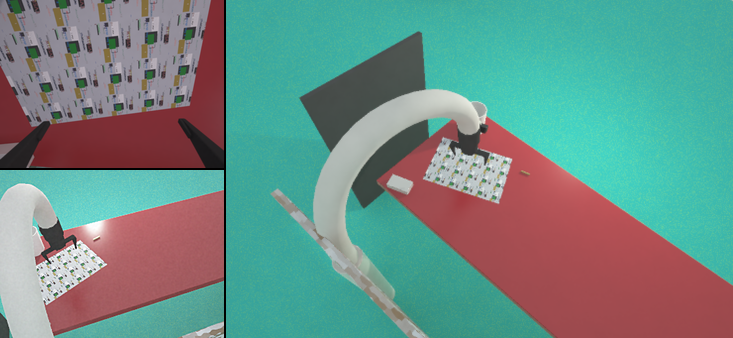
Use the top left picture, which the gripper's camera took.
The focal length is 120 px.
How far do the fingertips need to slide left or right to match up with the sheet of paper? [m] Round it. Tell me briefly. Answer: 0.02 m to the left or so.
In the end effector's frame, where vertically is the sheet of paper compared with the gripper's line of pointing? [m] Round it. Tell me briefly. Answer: Around 0.03 m up, I think.
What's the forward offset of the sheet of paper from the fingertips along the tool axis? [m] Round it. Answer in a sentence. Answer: That'd be 0.10 m.
